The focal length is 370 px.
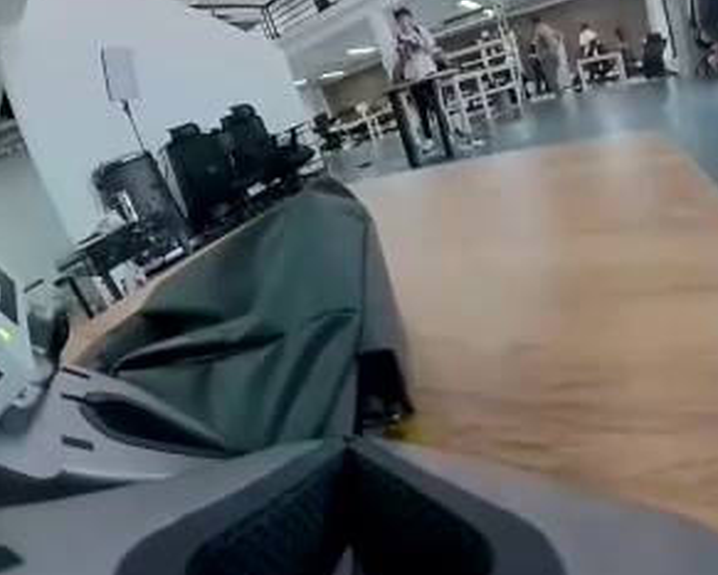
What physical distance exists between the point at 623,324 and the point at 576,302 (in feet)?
0.151

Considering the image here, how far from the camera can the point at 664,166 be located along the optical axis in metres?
0.427

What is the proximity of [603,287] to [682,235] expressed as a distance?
116 mm

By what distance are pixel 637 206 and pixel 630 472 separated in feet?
1.125

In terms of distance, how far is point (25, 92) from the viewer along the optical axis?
2.152 m

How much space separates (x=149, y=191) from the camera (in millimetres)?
3002

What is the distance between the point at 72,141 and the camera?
8.497ft

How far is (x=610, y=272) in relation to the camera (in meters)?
0.292

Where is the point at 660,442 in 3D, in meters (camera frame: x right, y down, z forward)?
(0.154, 0.082, 0.155)

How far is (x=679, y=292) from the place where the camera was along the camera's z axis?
0.768 ft

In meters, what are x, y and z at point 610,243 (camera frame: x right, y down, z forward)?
(0.251, -0.041, 0.329)

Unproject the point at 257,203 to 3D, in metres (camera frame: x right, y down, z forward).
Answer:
(-1.071, -0.884, 3.783)

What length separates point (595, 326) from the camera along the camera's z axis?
0.805 ft

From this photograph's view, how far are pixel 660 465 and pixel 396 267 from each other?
348mm

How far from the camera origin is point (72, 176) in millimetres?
2614

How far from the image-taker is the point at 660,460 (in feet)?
0.485

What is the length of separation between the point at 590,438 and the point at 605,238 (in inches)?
9.66
